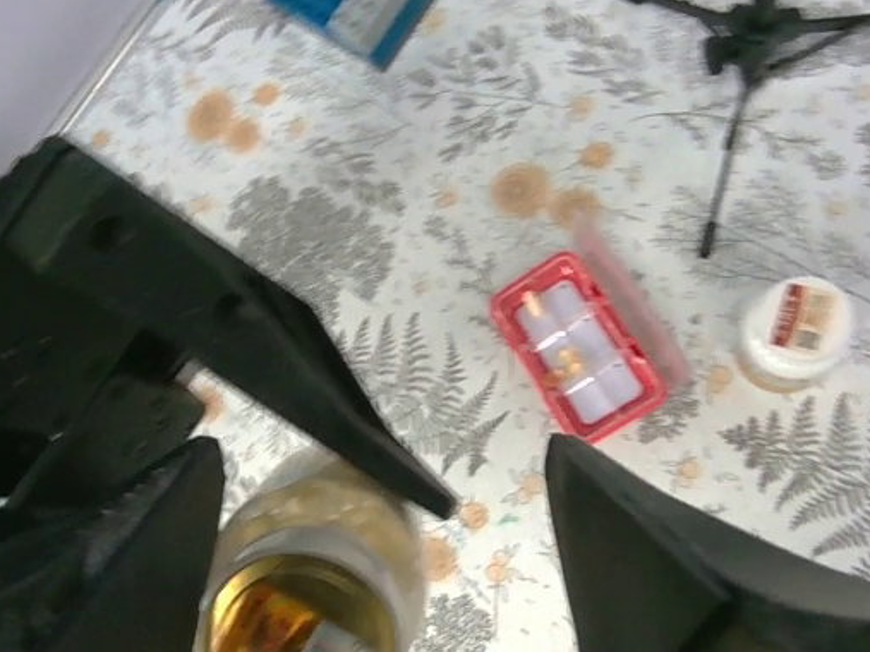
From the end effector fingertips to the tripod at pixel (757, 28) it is 37.3 cm.
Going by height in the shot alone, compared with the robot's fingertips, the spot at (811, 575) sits lower.
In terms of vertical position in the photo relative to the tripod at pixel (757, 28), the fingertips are further down.
